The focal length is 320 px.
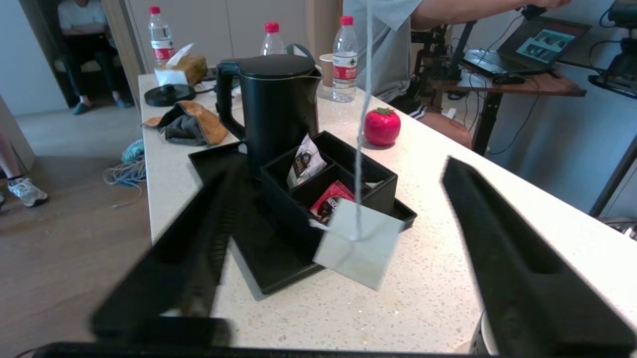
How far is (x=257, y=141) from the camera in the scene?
0.522 metres

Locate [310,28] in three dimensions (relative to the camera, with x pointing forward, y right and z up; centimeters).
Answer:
(228.1, -6.6, 107.3)

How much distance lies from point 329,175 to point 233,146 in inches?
11.11

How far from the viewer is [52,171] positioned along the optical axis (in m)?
2.229

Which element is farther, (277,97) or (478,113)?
(478,113)

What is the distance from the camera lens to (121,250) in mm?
1549

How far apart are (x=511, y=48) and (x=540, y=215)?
1219mm

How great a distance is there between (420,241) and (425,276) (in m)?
0.059

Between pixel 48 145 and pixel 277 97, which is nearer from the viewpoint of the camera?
pixel 277 97

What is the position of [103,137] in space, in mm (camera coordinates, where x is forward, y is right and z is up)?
(2619, -1774, 335)

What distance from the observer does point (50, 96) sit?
9.706 feet

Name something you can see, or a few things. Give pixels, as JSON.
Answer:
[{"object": "dangling white tag", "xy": [359, 243]}]

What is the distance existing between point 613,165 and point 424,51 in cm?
88.8

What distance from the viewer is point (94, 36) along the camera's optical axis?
9.697 ft

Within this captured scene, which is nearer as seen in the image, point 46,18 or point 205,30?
point 205,30

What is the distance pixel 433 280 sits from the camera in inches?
15.15

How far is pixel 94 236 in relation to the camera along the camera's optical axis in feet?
5.392

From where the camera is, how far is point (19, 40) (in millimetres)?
2672
